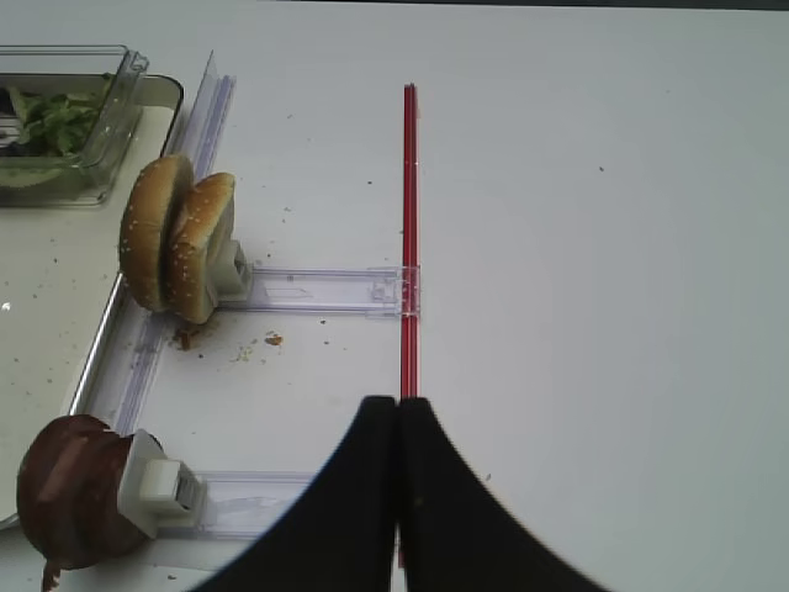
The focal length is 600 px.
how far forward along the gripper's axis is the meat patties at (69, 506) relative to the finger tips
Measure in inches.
Approximately 3.9in.
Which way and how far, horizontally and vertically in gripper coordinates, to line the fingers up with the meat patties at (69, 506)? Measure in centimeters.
It's 13.4cm left and 10.5cm down.
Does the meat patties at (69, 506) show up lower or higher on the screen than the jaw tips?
The meat patties at (69, 506) is lower in the image.
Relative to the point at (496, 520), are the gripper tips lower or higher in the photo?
The gripper tips are higher in the photo.
